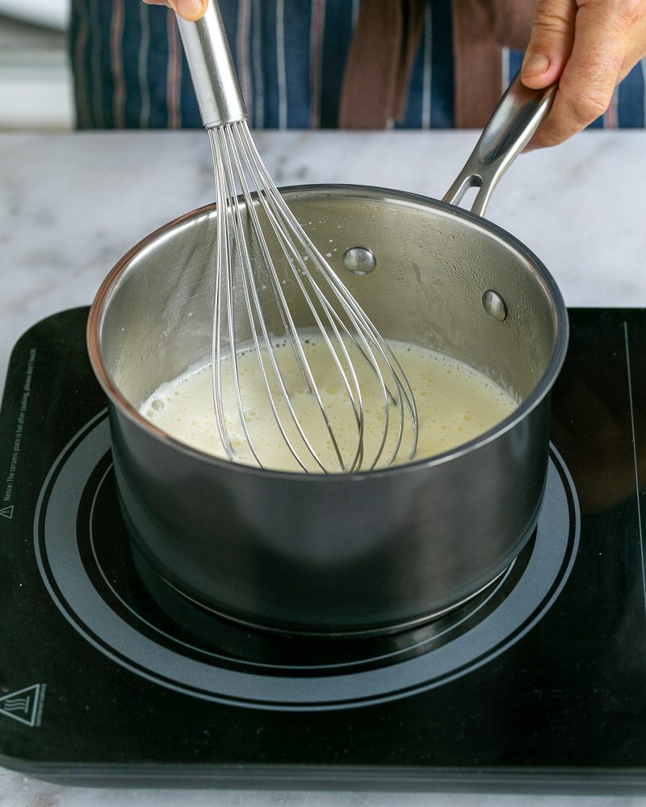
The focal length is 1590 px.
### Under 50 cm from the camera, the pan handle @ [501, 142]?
no

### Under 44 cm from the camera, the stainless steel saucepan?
no

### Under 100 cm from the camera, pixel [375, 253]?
yes

